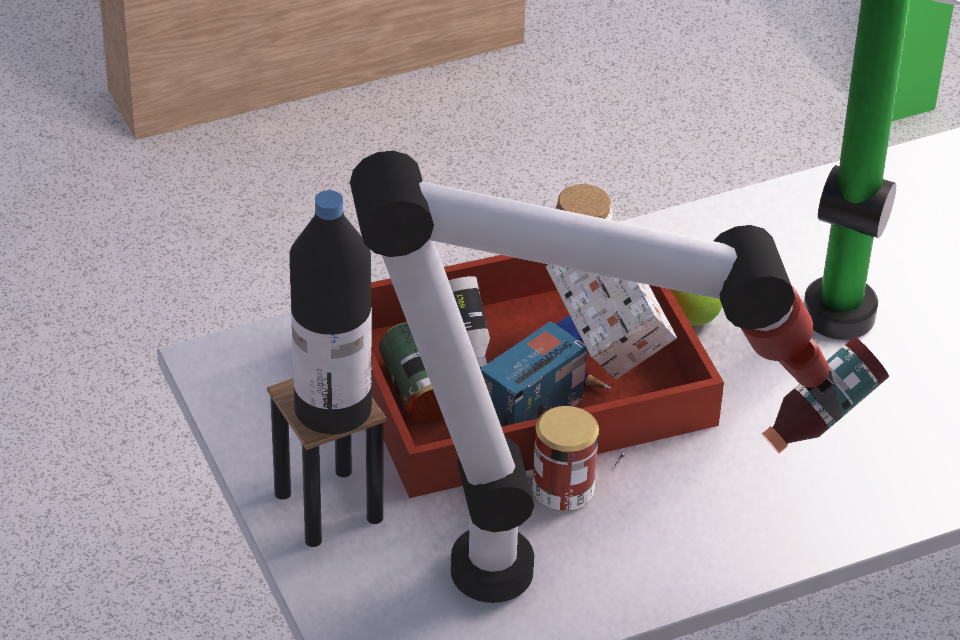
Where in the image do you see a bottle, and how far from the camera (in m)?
(850, 389), 2.927 m

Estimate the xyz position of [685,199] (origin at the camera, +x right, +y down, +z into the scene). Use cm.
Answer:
(37.5, -22.0, 480.5)

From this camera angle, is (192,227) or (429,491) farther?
(192,227)

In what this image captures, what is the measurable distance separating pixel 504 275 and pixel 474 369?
0.572m

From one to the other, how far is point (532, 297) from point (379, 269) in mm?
1273

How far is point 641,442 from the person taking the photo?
3214 millimetres

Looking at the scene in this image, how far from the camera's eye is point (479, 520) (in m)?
2.931

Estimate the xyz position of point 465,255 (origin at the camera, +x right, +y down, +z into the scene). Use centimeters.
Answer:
(-2.6, -11.5, 467.9)

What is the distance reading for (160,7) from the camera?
4.712 meters

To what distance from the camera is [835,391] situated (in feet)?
9.439

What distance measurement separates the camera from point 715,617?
9.954ft

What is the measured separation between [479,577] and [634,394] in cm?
38.6

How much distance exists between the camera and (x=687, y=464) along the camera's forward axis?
10.473ft

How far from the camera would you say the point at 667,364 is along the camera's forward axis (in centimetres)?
331.4

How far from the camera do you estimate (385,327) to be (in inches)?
131.94

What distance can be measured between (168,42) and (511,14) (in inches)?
27.45

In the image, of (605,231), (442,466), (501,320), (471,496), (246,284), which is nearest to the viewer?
(605,231)

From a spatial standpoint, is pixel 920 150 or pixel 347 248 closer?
pixel 347 248
